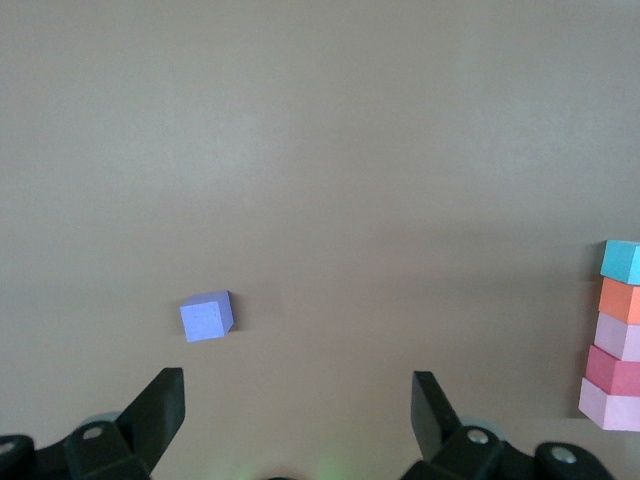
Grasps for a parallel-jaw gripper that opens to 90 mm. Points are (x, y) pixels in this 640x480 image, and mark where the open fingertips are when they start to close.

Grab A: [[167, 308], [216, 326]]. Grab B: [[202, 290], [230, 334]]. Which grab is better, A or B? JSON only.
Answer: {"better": "B", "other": "finger_hits_object"}

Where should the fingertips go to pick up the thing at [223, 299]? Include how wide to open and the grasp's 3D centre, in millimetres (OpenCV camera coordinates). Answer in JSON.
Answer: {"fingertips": [[185, 300], [231, 330]], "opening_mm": 90, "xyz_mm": [-187, 116, 634]}

